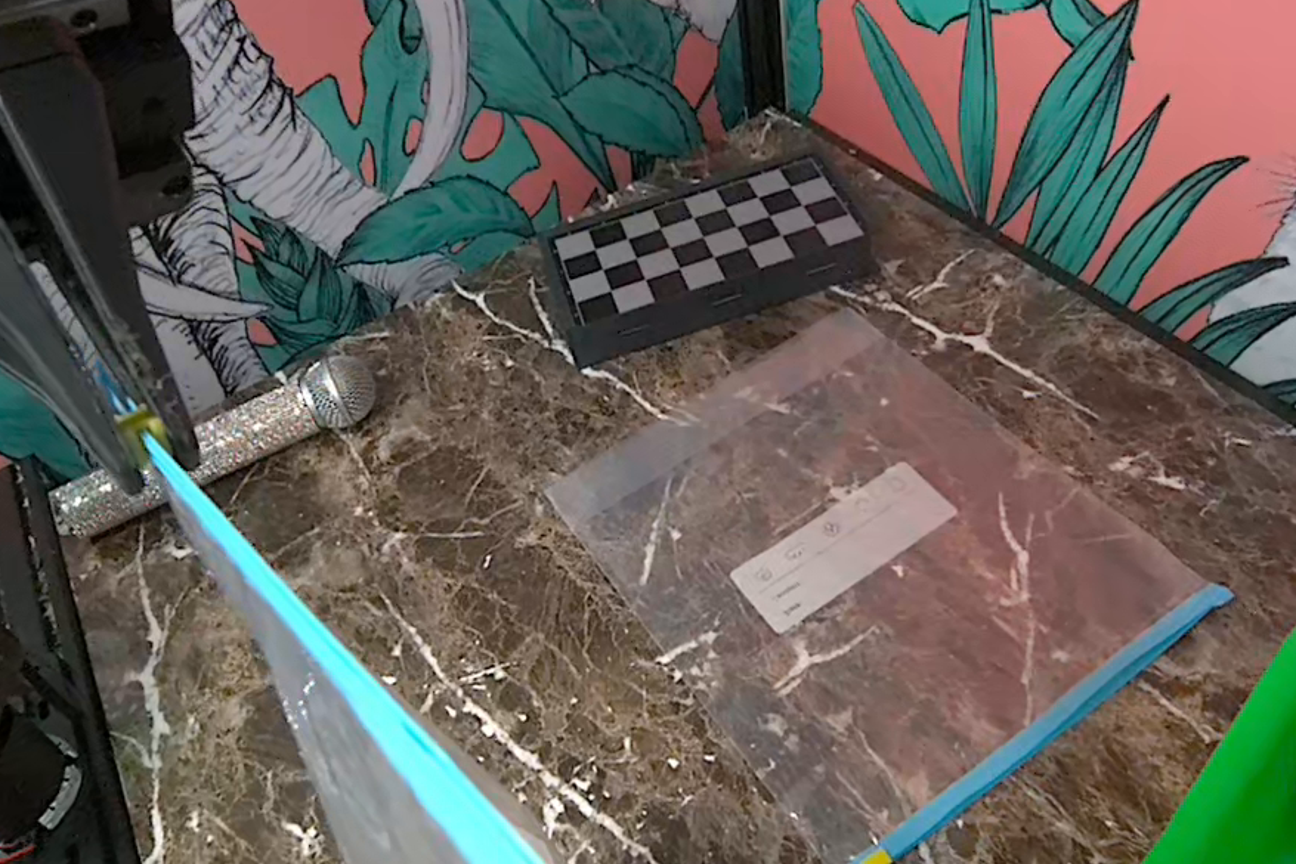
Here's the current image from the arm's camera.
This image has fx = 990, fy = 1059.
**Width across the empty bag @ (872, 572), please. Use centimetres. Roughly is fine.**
26 cm

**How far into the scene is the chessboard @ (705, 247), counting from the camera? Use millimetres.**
763 mm

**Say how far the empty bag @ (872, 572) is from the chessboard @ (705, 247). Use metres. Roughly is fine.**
0.29 m

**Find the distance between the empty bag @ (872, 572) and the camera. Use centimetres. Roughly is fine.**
60 cm

